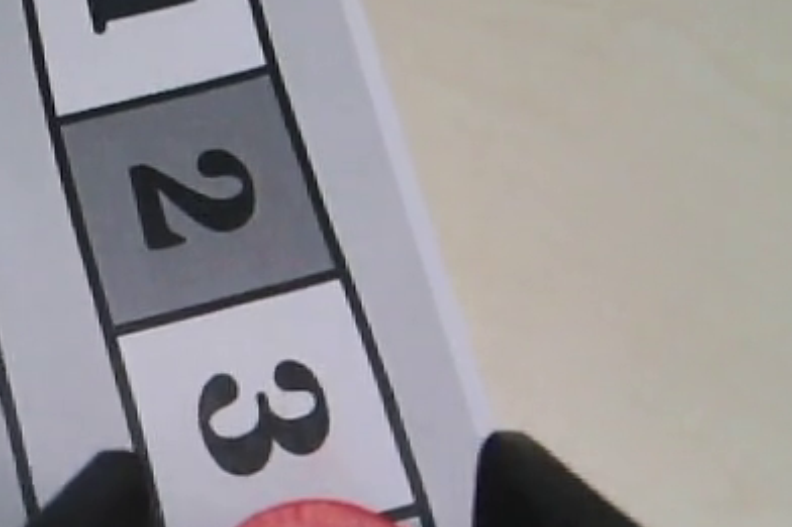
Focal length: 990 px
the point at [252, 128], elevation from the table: 0.00m
